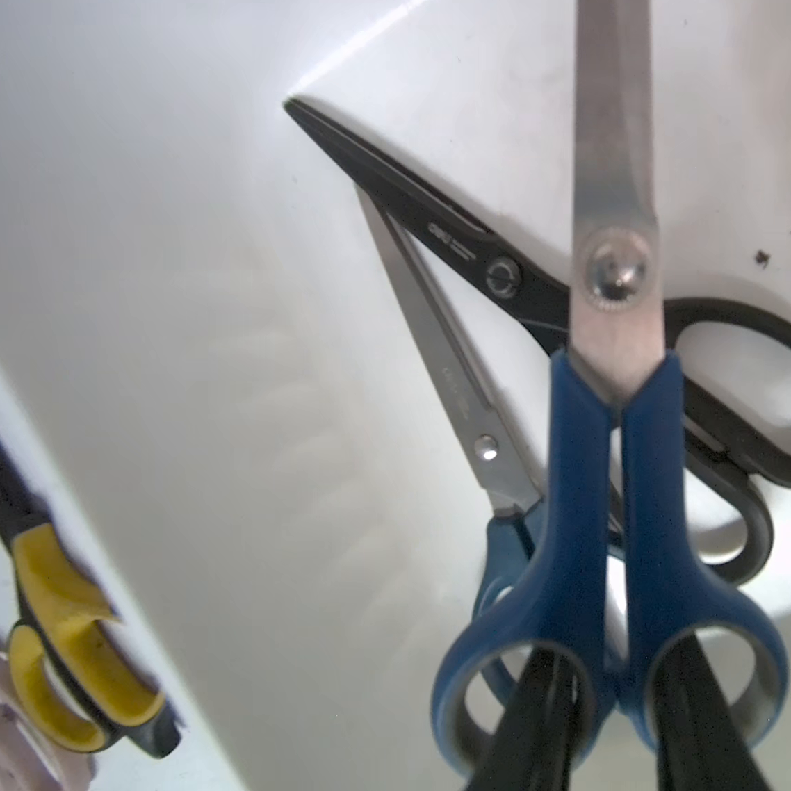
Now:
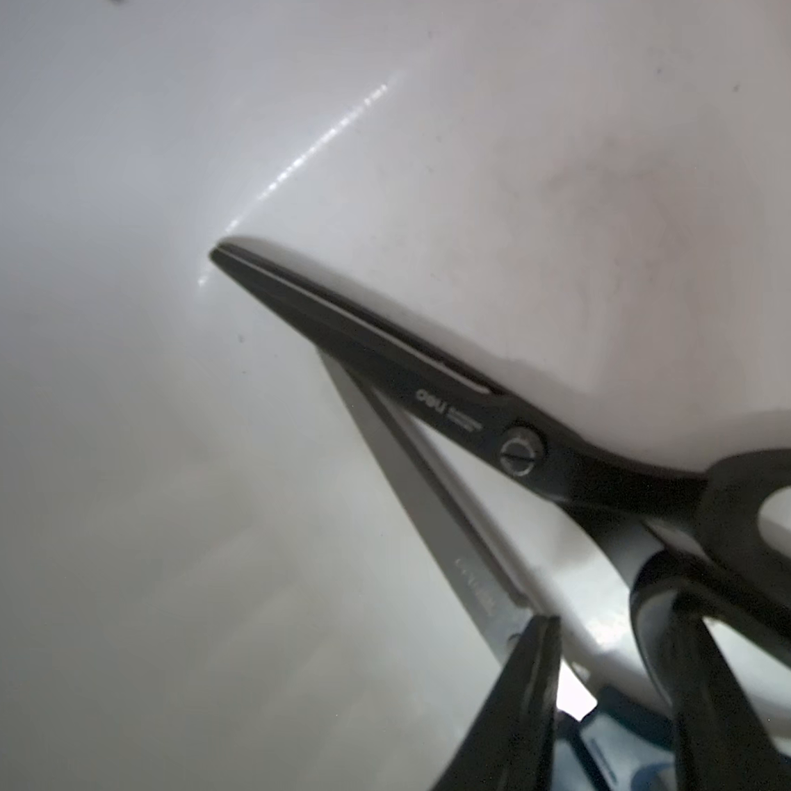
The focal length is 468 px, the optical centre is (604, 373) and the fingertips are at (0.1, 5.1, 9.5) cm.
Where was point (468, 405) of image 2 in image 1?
[467, 239]
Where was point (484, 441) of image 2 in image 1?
[475, 268]
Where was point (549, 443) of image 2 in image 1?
[525, 273]
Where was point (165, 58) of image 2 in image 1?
out of view
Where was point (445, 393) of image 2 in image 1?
[451, 227]
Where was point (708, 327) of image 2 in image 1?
[653, 200]
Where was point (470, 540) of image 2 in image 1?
[455, 353]
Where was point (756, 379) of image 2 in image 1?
[685, 244]
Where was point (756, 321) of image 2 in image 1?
[688, 199]
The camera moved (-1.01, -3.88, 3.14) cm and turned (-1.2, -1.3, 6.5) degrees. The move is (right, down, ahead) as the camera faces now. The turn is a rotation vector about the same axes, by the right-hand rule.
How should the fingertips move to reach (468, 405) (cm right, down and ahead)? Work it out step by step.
Same point in image 1: (467, 239)
Lens distortion: small, but non-square pixels can throw off triangulation
Depth by eye ≈ 9.7 cm
Right of the camera = (x - centre x) · depth / focal length = (468 - 604) · 9.7 / 468 = -2.8 cm
Down from the camera = (y - centre y) · depth / focal length = (405 - 373) · 9.7 / 468 = 0.7 cm
Offset = (right, down, depth) - fingertips = (-2.8, 0.7, 9.7) - (0.1, 5.1, 9.5) = (-2.9, -4.4, 0.2) cm
Would the fingertips close on that exact spot? no
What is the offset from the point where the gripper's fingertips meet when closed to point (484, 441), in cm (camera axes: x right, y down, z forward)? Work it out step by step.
Same point in image 1: (475, 268)
Lens distortion: small
Without the rotation = (475, 268) rotated by (1.2, 1.3, -6.5) degrees = (474, 273)
Disparity in y = 273 - 441 = -168 px
Pixels from centre = 273 - 373 = -100 px
Depth = (focal length · move down - pixels from centre · move ahead) / disparity = (468 · (-3.88) - (-100) · 3.14) / (-168) = (-1815.84 - (-314)) / (-168) = -1501.84 / (-168) = 8.9 cm
Right of the camera = (x - centre x) · depth / focal length = (484 - 604) · 8.9 / 468 = -2.3 cm
Down from the camera = (y - centre y) · depth / focal length = (441 - 373) · 8.9 / 468 = 1.3 cm
Offset = (right, down, depth) - fingertips = (-2.3, 1.3, 8.9) - (0.1, 5.1, 9.5) = (-2.4, -3.8, -0.6) cm
Would the fingertips close on that exact spot? no
